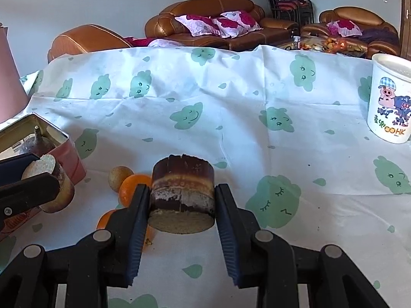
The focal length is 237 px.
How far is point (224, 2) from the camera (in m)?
2.978
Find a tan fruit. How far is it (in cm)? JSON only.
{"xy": [119, 177], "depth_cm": 21.0}
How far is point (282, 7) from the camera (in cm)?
337.4
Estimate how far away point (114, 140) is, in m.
0.296
